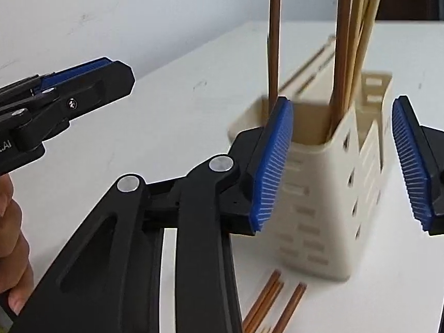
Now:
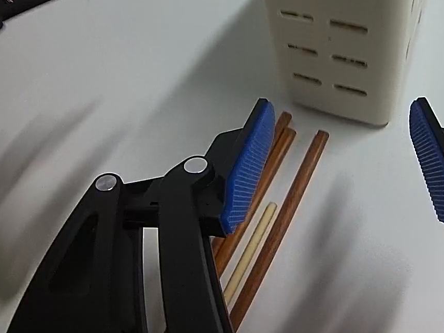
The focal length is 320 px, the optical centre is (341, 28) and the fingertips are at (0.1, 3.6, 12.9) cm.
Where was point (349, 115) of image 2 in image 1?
[320, 271]
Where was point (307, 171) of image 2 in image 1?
[290, 309]
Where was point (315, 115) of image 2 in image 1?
[297, 272]
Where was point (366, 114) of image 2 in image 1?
[330, 274]
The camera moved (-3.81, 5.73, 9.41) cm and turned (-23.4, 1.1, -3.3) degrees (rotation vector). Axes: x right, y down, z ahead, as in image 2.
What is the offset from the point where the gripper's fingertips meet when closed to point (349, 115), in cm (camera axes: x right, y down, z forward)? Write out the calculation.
Same point in image 1: (320, 271)
Lens distortion: too large to triangulate
Depth ≈ 18.7 cm
Right of the camera = (x - centre x) × depth / focal length = (349 - 341) × 18.7 / 320 = 0.5 cm
Down from the camera = (y - centre y) × depth / focal length = (115 - 28) × 18.7 / 320 = 5.1 cm
From the fingertips = (right, down, depth) - fingertips = (0.5, 5.1, 18.7) - (0.1, 3.6, 12.9) = (0.4, 1.5, 5.8) cm
Would closing now pinch that exact spot? no
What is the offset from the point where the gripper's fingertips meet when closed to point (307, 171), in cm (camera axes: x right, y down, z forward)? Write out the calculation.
Same point in image 1: (290, 309)
Lens distortion: too large to triangulate
Depth ≈ 17.1 cm
Right of the camera ≈ -2.0 cm
Down from the camera ≈ 8.3 cm
From the fingertips = (right, down, depth) - fingertips = (-2.0, 8.3, 17.1) - (0.1, 3.6, 12.9) = (-2.1, 4.7, 4.2) cm
Would closing now pinch that exact spot? no
